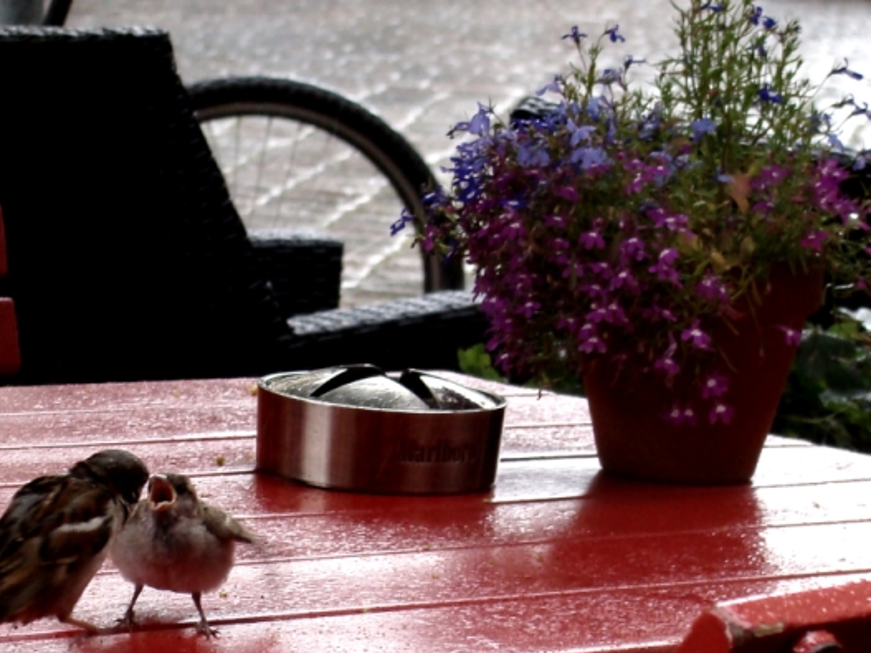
Q1. What does the metal ashtray measure lengthwise?
A: 0.06 m
B: 0.19 m
C: 0.09 m
D: 0.13 m
A1. D

Q2. Whats the length of the terracotta flower pot
A: 0.23 m
B: 0.16 m
A2. B

Q3. Out of the terracotta flower pot and the sparrow located at (37,552), which is closer in?
A: the terracotta flower pot
B: the sparrow
A3. B

